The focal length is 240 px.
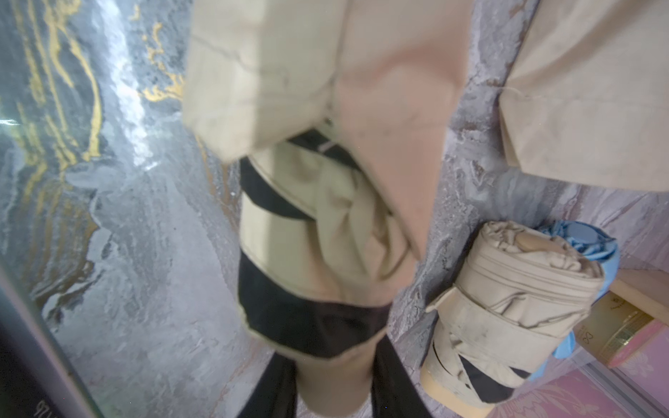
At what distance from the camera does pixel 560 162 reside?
0.100 m

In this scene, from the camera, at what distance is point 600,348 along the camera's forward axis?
0.302 m

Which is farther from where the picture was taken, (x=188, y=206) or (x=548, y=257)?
(x=548, y=257)

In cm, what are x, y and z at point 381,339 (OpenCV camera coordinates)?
(1.5, 3.8, 7.6)

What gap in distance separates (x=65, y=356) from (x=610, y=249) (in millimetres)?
291

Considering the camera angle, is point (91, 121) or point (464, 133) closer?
point (91, 121)

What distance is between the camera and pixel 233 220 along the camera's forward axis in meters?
0.103

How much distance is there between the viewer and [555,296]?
127 mm

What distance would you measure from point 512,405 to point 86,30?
26.04 inches

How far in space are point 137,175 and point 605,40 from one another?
0.176 m

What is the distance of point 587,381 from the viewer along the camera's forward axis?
19.52 inches

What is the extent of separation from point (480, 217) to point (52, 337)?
0.736ft

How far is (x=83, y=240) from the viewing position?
0.286 ft

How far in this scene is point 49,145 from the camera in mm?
72

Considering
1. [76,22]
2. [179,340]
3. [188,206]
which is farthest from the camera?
[179,340]

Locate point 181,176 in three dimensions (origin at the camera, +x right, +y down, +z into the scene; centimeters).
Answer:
(-5.7, -1.1, 8.8)

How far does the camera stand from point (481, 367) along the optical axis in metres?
0.160
